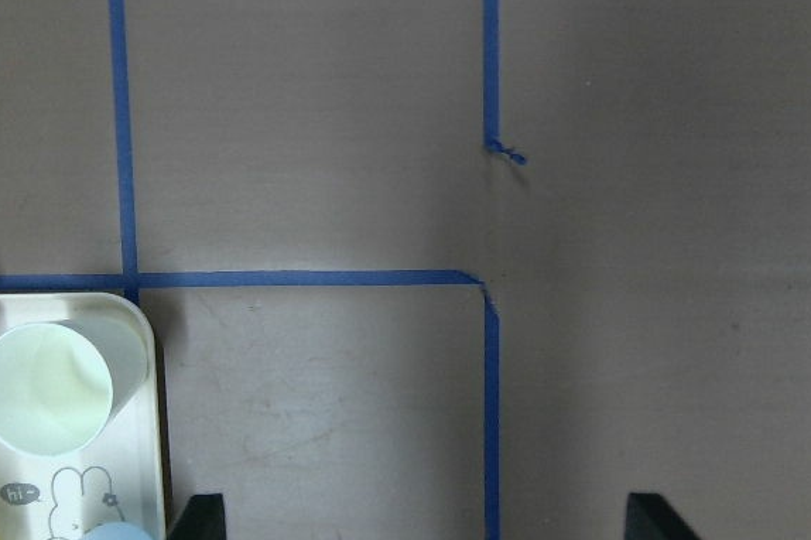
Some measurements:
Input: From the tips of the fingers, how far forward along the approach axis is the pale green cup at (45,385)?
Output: Approximately 27 centimeters.
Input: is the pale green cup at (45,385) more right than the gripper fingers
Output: No
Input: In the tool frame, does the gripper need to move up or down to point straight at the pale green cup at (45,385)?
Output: Down.
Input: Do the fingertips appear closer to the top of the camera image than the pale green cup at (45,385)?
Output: No.
